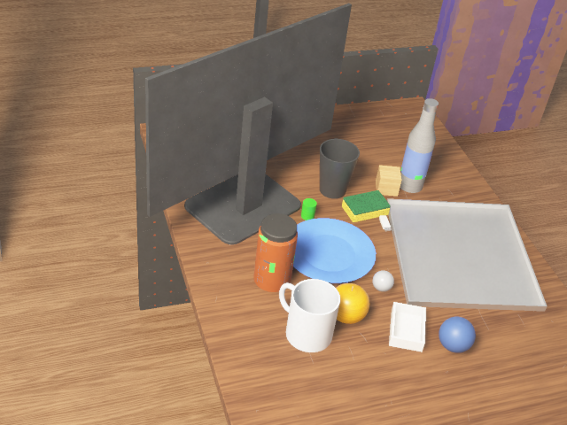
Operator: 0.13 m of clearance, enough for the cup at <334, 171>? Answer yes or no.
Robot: yes
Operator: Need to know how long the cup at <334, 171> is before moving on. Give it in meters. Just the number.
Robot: 0.13
